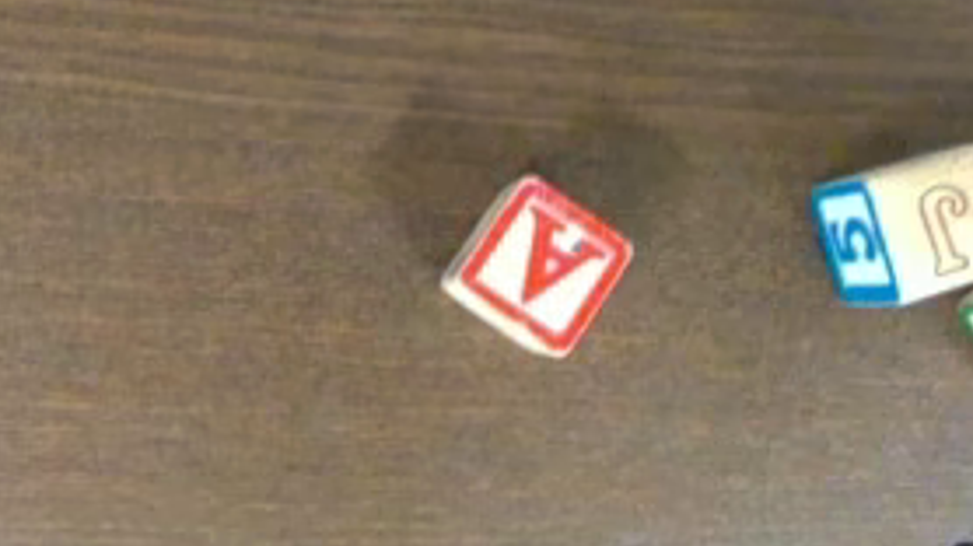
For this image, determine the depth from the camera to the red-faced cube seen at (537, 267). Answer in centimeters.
Roughly 25.1 cm from the viewpoint.
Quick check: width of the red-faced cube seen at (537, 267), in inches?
The red-faced cube seen at (537, 267): about 1.2 in.
